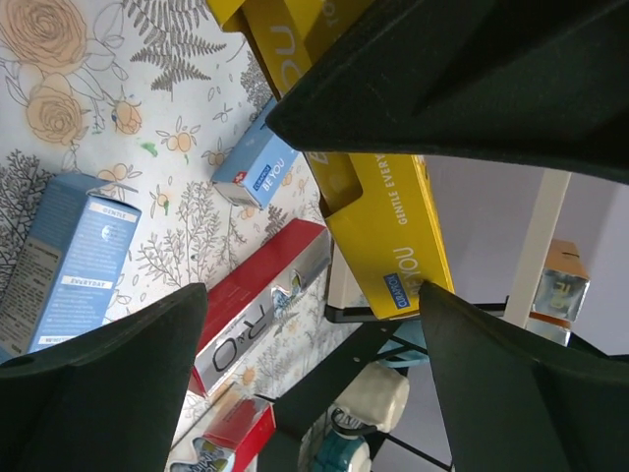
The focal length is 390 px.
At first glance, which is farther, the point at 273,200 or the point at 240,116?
the point at 273,200

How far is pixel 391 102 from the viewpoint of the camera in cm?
8.8

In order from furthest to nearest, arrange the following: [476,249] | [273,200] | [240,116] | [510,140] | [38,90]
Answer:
1. [476,249]
2. [273,200]
3. [240,116]
4. [38,90]
5. [510,140]

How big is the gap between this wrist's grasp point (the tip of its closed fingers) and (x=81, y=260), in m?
0.120

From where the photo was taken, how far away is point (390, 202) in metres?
0.118

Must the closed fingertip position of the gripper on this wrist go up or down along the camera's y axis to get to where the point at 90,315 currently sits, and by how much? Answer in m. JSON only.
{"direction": "down", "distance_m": 0.020}

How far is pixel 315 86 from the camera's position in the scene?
0.087 m

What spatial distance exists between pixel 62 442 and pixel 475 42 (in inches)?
4.22

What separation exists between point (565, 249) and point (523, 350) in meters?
0.454

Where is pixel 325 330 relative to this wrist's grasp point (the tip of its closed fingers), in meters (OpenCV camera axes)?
(0.017, 0.109, 0.397)

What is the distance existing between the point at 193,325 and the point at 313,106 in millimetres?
85

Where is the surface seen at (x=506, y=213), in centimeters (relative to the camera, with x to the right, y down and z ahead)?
(31.3, -4.3, 62.7)

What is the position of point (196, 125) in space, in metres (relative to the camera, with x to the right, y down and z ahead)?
(-0.084, -0.081, 0.272)

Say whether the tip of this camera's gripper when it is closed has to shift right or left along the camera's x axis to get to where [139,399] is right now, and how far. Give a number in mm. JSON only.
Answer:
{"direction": "left", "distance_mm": 41}

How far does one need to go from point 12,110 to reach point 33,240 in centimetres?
6.3

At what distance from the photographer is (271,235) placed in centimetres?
38.2

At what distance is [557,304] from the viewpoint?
1.218 ft

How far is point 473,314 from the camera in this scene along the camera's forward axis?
10.5 cm

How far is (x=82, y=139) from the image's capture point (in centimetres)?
21.0

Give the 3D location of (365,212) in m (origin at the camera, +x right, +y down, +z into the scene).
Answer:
(0.016, -0.009, 0.121)

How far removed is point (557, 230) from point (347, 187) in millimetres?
633

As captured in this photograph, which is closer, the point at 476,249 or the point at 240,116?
the point at 240,116

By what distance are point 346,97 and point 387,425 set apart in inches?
21.37

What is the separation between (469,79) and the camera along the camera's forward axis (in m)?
0.082

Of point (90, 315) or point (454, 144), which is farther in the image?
point (90, 315)

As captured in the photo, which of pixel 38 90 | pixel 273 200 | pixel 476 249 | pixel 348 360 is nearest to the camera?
pixel 38 90

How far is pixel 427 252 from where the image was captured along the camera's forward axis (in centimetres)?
13.1
